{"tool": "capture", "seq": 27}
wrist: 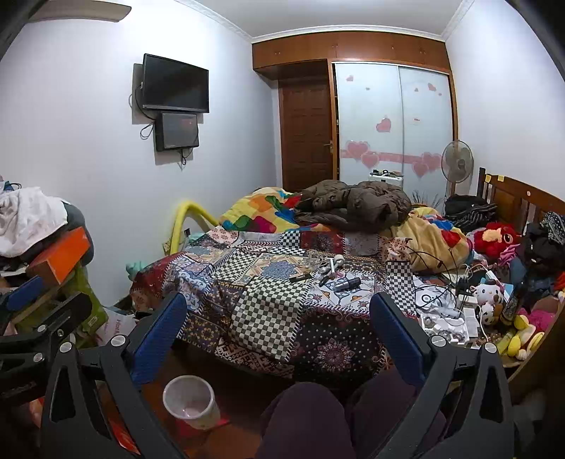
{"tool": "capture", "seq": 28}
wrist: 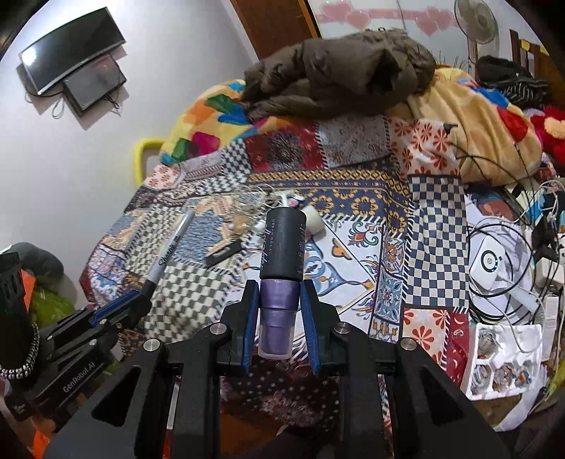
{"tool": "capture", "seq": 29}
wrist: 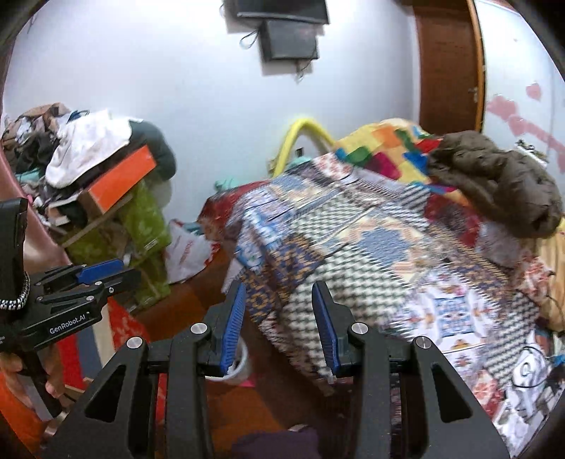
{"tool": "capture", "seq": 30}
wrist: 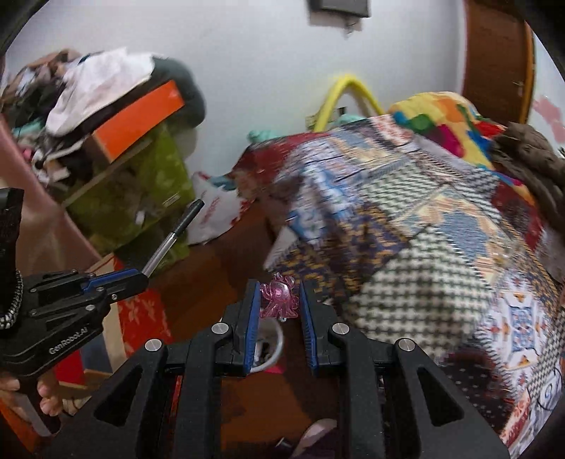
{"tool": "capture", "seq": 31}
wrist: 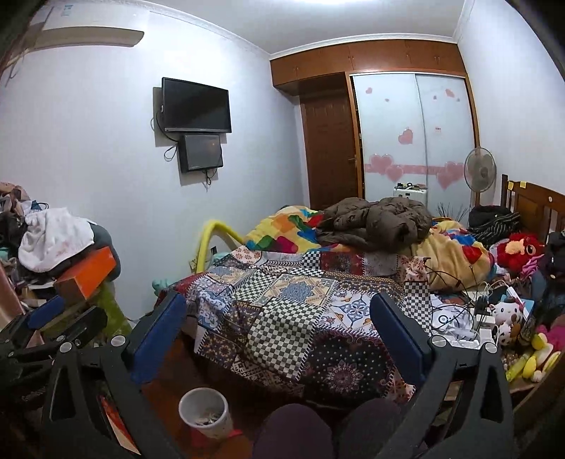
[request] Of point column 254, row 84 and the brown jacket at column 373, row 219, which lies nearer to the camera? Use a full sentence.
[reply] Depth-wise, of point column 254, row 84 and the brown jacket at column 373, row 219, the nearer is the brown jacket at column 373, row 219.
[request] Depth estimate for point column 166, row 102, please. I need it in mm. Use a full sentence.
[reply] In this image, the depth of point column 166, row 102 is roughly 1170 millimeters.
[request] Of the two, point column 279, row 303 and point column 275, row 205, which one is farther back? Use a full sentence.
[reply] Out of point column 279, row 303 and point column 275, row 205, the one further from the camera is point column 275, row 205.
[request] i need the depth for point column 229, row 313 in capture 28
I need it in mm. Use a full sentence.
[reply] Point column 229, row 313 in capture 28 appears at a camera distance of 88 millimeters.
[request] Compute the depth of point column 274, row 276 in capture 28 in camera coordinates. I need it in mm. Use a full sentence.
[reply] Point column 274, row 276 in capture 28 appears at a camera distance of 116 millimeters.
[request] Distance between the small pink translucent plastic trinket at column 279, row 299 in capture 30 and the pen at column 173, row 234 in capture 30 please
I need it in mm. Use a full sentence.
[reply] The 3D distance between the small pink translucent plastic trinket at column 279, row 299 in capture 30 and the pen at column 173, row 234 in capture 30 comes to 127 millimeters.
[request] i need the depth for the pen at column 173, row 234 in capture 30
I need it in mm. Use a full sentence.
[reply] Relative to the camera, the pen at column 173, row 234 in capture 30 sits at a depth of 191 millimeters.
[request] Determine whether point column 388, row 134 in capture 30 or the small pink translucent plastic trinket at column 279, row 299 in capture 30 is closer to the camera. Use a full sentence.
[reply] Between point column 388, row 134 in capture 30 and the small pink translucent plastic trinket at column 279, row 299 in capture 30, the one closer to the camera is the small pink translucent plastic trinket at column 279, row 299 in capture 30.
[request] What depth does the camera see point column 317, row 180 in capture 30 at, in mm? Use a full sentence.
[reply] Point column 317, row 180 in capture 30 is at a depth of 389 millimeters.
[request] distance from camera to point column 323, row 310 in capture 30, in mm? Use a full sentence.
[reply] Point column 323, row 310 in capture 30 is at a depth of 86 millimeters.
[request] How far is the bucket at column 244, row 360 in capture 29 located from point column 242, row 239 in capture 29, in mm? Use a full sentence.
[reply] The real-world distance between the bucket at column 244, row 360 in capture 29 and point column 242, row 239 in capture 29 is approximately 358 millimeters.
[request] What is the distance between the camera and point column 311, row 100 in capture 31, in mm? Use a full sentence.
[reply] The camera sees point column 311, row 100 in capture 31 at a depth of 2862 millimeters.
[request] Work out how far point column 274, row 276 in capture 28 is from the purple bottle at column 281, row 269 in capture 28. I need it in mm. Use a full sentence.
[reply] The 3D distance between point column 274, row 276 in capture 28 and the purple bottle at column 281, row 269 in capture 28 comes to 6 millimeters.
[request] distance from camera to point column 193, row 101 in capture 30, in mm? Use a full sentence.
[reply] The z-distance from the camera to point column 193, row 101 in capture 30 is 713 millimeters.
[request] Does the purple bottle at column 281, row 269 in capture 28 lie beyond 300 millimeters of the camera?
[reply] No
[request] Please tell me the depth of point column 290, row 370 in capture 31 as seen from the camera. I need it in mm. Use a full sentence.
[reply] Relative to the camera, point column 290, row 370 in capture 31 sits at a depth of 541 millimeters.
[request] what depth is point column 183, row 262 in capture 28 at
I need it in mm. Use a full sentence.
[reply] The scene depth at point column 183, row 262 in capture 28 is 389 millimeters.
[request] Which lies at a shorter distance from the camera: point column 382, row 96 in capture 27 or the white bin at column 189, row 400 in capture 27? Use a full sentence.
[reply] Between point column 382, row 96 in capture 27 and the white bin at column 189, row 400 in capture 27, the one closer to the camera is the white bin at column 189, row 400 in capture 27.
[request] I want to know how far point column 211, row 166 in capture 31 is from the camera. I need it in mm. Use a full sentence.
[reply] The distance between the lens and point column 211, row 166 in capture 31 is 1638 millimeters.
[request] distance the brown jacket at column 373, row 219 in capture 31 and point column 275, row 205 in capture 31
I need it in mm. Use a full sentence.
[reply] The distance from the brown jacket at column 373, row 219 in capture 31 to point column 275, row 205 in capture 31 is 1953 millimeters.
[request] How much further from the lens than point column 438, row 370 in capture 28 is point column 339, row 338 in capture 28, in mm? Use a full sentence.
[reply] Relative to point column 438, row 370 in capture 28, point column 339, row 338 in capture 28 is further back by 25 millimeters.
